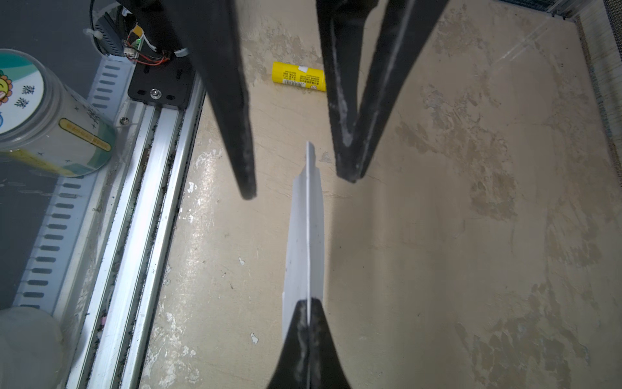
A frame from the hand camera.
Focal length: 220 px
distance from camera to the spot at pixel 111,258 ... 24.5cm.
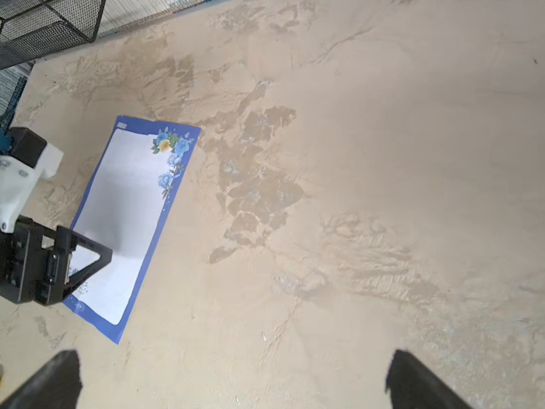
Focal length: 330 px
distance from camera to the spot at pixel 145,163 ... 42.0cm.
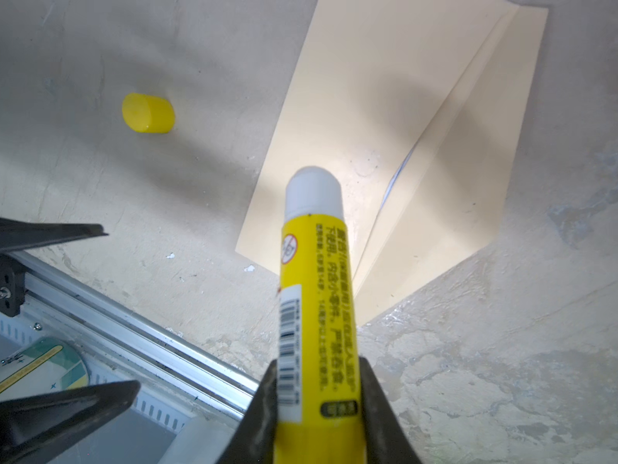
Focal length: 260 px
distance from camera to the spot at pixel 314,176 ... 9.8cm.
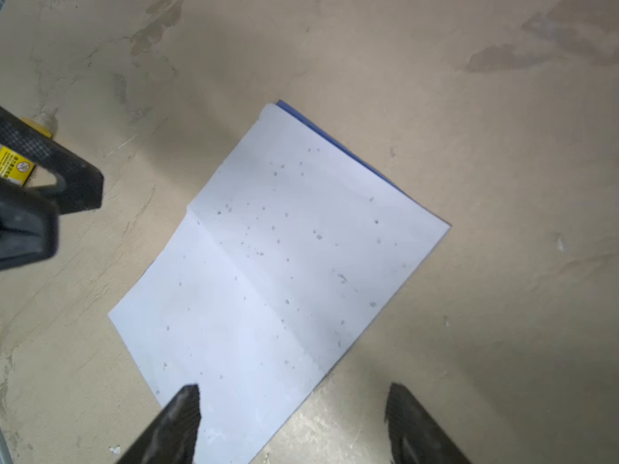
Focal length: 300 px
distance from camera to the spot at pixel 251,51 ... 20.6cm.
